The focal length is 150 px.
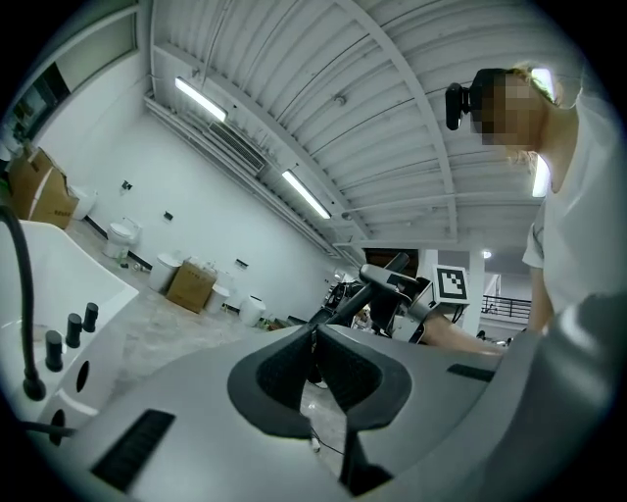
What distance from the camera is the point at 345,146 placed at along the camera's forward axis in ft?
5.706

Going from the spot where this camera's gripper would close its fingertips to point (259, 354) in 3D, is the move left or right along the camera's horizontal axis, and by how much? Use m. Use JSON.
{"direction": "left", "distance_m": 0.040}

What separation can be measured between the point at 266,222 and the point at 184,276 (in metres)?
2.127

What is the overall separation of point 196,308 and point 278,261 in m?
2.132

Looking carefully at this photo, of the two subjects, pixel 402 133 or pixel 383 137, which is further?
pixel 383 137

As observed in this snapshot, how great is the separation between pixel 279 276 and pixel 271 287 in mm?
356

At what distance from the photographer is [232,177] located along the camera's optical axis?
281.3 centimetres

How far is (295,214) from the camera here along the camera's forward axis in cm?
345.4

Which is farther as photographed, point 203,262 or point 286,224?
point 286,224

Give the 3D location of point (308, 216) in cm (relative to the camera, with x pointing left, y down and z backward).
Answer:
(12.2, -92.6, -386.7)

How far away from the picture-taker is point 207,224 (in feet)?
8.588

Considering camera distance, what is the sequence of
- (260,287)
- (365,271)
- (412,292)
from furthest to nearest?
1. (260,287)
2. (365,271)
3. (412,292)

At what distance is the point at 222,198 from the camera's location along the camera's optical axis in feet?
9.079

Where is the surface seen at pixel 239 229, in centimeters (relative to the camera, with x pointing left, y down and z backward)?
(160.5, -46.2, -303.5)

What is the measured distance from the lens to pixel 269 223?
11.381 feet

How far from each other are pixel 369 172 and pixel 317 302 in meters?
3.848

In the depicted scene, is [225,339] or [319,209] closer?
[225,339]

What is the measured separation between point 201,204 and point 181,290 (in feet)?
5.763

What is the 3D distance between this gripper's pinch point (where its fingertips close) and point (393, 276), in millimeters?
180

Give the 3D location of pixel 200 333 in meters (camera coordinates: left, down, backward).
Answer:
(1.436, 1.063, -1.473)

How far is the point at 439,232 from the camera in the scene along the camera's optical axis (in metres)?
2.134

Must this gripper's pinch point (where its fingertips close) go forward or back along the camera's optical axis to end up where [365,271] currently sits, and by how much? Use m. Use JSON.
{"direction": "forward", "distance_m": 0.155}

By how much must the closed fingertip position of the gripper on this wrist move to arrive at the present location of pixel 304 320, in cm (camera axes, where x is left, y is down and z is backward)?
(26.2, 202.3, -407.3)

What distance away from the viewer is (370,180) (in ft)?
6.767

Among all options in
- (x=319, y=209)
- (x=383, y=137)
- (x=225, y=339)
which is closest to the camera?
(x=383, y=137)

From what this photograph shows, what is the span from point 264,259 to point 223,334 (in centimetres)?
191.4

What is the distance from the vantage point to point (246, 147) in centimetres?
222.0
